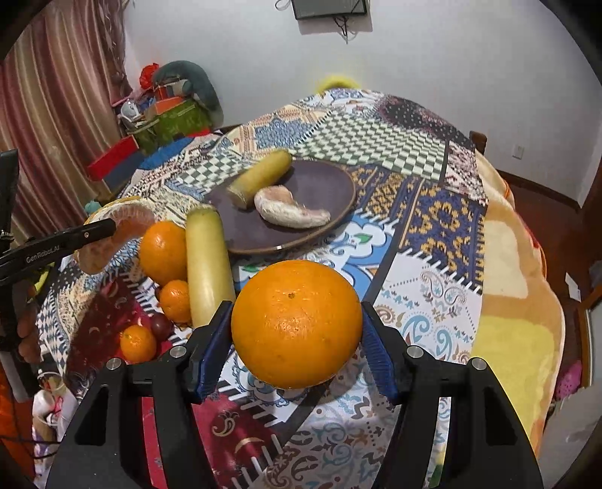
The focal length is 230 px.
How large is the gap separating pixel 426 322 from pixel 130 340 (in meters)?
0.23

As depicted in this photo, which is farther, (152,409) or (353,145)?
(353,145)

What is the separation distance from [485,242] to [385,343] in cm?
21.4

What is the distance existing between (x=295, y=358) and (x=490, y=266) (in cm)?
22.1

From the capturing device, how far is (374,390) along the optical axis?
12.1 cm

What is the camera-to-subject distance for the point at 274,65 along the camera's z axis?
110.7cm

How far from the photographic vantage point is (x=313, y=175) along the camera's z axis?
29.4 cm

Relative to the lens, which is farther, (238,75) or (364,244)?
(238,75)

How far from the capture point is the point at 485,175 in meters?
0.31

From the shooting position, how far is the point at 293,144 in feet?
1.36

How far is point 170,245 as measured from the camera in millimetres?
182

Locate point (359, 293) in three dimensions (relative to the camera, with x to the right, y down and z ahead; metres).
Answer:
(0.050, 0.033, 0.170)

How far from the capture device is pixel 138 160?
0.92 m

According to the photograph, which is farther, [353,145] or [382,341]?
[353,145]

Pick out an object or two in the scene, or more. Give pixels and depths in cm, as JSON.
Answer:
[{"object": "patterned quilt", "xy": [433, 225], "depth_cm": 21.1}, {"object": "dark grape", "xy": [161, 325], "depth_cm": 16.6}, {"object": "wedge", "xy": [129, 227], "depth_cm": 20.2}]

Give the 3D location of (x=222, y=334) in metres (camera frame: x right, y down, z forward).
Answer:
(-0.031, 0.036, 0.092)

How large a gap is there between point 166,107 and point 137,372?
167.9 cm

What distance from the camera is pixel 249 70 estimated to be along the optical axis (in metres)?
1.17
